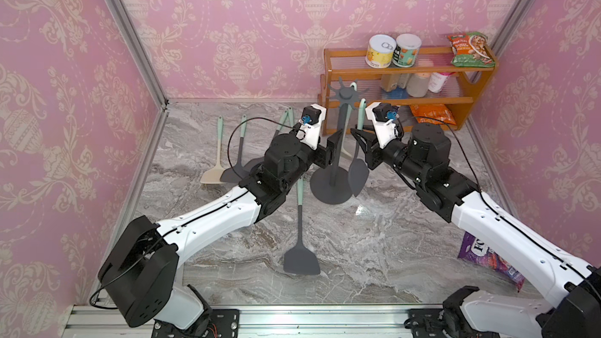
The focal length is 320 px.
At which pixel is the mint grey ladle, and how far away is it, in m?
(358, 173), 0.825 m
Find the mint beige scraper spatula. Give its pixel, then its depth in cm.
(217, 173), 99.7 cm
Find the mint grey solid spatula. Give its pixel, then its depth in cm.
(302, 260), 84.7 cm
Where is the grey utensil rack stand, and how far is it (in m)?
(333, 185), 0.990 m
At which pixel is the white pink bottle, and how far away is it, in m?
(438, 79), 0.985 m
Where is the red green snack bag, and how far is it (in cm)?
(470, 50), 90.2 cm
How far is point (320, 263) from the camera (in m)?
0.847
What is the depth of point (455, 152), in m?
1.075
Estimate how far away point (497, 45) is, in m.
1.038
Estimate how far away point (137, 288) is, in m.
0.428
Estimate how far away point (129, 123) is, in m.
1.049
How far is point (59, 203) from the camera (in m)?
0.740
